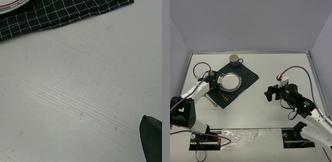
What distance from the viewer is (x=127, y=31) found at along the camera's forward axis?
1.254ft

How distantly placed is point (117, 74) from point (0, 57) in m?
0.193

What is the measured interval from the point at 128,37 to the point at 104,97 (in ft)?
0.334

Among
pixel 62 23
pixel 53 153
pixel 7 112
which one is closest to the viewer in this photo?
pixel 53 153

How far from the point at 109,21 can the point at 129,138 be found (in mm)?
186

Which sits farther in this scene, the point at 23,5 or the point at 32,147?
the point at 23,5

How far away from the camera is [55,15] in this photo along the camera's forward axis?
0.401m

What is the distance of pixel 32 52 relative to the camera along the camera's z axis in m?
0.390

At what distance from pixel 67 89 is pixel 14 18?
15.8cm

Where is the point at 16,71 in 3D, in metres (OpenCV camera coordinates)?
(-0.105, -0.015, 0.382)

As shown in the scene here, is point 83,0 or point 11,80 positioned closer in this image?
point 11,80

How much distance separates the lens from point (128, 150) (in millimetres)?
325

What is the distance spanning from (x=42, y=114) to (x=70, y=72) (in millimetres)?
77

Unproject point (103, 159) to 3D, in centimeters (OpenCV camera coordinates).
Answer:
(3.1, 10.6, 32.5)

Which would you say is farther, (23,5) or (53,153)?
(23,5)

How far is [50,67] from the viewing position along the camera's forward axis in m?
0.378

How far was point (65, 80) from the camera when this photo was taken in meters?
0.368

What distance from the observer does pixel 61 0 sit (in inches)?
16.01

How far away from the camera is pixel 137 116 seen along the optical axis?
33.9 centimetres

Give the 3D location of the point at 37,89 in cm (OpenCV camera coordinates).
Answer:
(-6.7, 1.3, 36.8)

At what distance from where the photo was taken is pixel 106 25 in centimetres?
38.9

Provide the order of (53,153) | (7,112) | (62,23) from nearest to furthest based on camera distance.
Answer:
1. (53,153)
2. (7,112)
3. (62,23)

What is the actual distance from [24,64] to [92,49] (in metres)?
0.113
